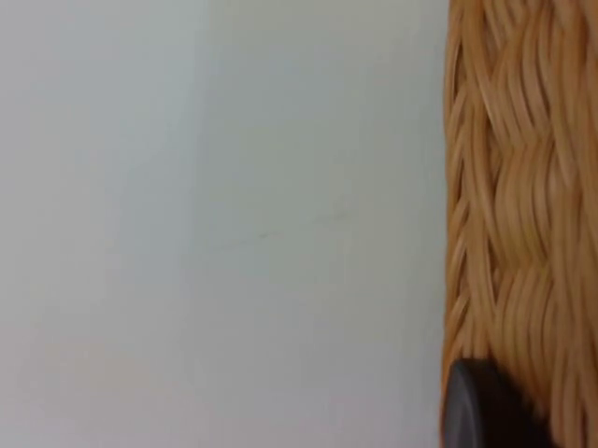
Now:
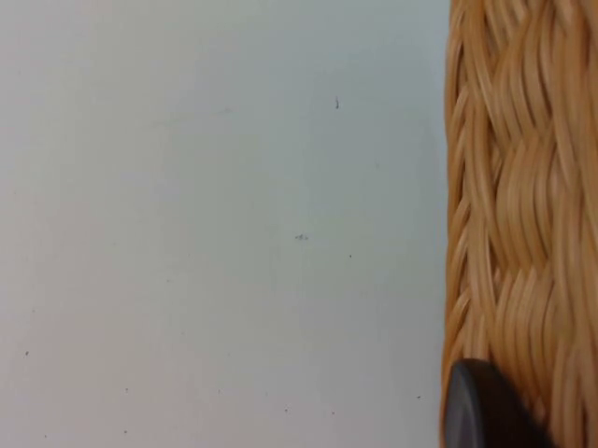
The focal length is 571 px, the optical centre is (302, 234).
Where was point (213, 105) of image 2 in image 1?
[314, 203]
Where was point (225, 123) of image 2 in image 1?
[332, 237]
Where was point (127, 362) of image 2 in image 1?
out of view
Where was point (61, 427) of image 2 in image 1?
out of view
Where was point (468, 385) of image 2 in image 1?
on the gripper
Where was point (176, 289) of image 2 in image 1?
out of view
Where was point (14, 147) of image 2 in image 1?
out of view
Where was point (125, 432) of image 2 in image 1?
out of view
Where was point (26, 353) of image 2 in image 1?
out of view
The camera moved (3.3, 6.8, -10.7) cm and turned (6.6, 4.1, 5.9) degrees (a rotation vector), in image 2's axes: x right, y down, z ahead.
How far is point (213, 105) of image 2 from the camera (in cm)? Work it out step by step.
In image 1: (314, 203)
Lens distortion: small
Corrected for the turn = (314, 203) rotated by (-6.6, -4.1, -5.9) degrees = (273, 270)
Disparity in y = 270 - 105 = 165 px
Pixels from centre = 270 - 234 = 36 px
Depth = (focal length * move down - pixels from centre * move ahead) / disparity = (571 * 6.8 - 36 * (-10.7)) / 165 = (3882.8 - (-385.2)) / 165 = 4268 / 165 = 25.9 cm
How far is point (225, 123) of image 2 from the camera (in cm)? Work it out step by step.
In image 1: (332, 237)
Lens distortion: small
Corrected for the turn = (332, 237) rotated by (-6.6, -4.1, -5.9) degrees = (295, 302)
Disparity in y = 302 - 123 = 179 px
Pixels from centre = 302 - 234 = 68 px
Depth = (focal length * move down - pixels from centre * move ahead) / disparity = (571 * 6.8 - 68 * (-10.7)) / 179 = (3882.8 - (-727.6)) / 179 = 4610.4 / 179 = 25.8 cm
